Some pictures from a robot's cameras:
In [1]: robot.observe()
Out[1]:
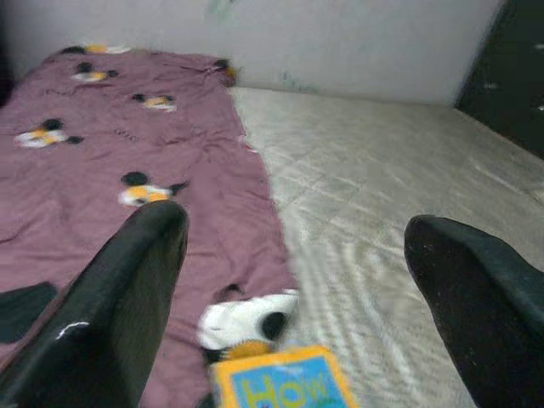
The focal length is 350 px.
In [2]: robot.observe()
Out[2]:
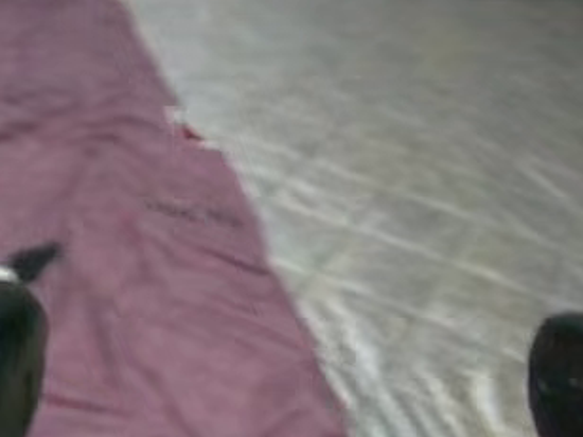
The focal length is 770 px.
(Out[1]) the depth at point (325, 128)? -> 116.7 centimetres
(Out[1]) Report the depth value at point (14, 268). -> 49.1 centimetres
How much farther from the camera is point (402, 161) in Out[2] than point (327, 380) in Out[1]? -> 45.4 centimetres
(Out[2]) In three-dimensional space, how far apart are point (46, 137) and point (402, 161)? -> 39.5 centimetres
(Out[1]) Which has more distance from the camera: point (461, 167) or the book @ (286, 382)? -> point (461, 167)
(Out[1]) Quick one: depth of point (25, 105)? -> 87.4 centimetres
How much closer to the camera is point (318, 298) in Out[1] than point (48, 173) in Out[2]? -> 14.4 centimetres
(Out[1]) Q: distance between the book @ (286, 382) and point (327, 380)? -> 5.8 centimetres
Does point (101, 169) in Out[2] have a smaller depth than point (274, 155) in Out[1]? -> yes
